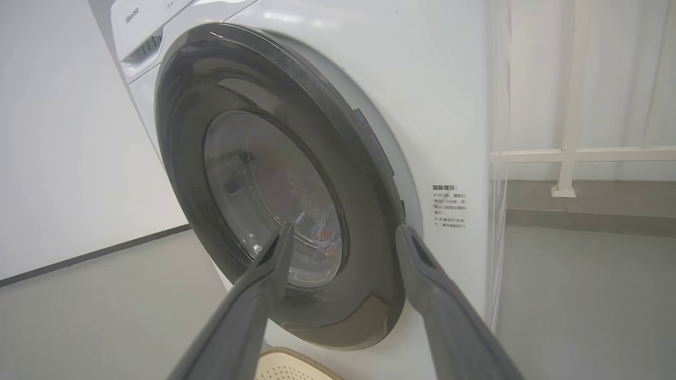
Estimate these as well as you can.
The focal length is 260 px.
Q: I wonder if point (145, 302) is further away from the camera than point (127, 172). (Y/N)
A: N
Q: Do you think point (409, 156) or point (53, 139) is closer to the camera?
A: point (409, 156)
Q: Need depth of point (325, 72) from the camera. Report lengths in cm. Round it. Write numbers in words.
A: twenty-seven centimetres
